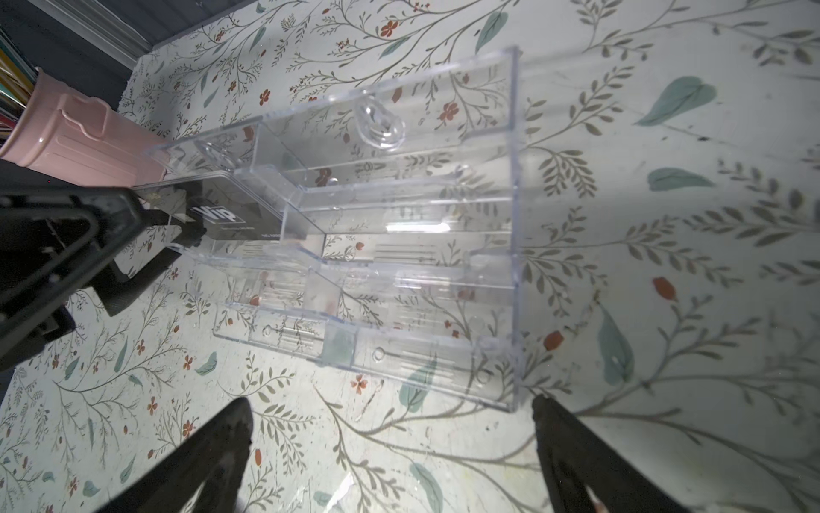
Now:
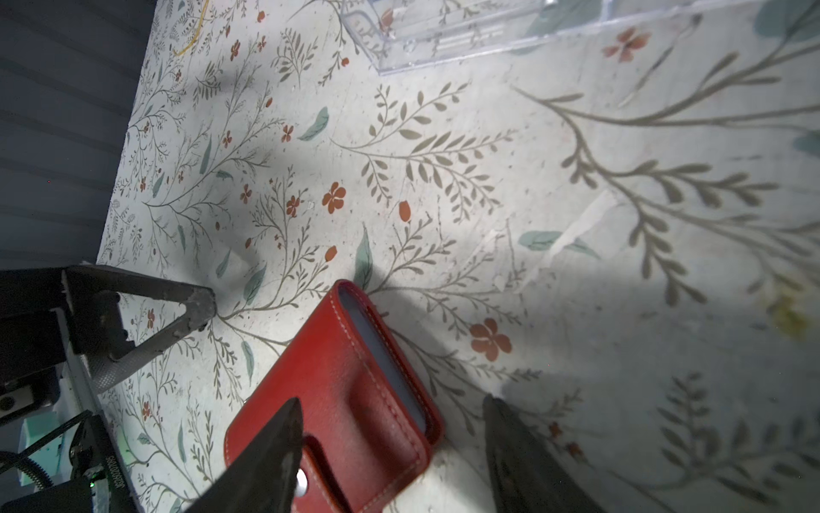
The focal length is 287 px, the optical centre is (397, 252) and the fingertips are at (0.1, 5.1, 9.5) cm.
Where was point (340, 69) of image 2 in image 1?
[226, 325]
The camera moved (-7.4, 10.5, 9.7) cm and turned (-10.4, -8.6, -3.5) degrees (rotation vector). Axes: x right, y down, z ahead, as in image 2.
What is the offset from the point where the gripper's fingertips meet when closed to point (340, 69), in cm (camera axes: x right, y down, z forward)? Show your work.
Match in image 1: (226, 325)
Lens distortion: small, but non-square pixels can throw off triangulation
Depth ≈ 17.1 cm
Right of the camera ≈ -3.4 cm
Down from the camera ≈ -10.1 cm
Offset = (right, down, depth) - fingertips = (-3.4, -10.1, 17.1) - (0.1, 5.1, 9.5) = (-3.5, -15.2, 7.6) cm
Between the fingers? no
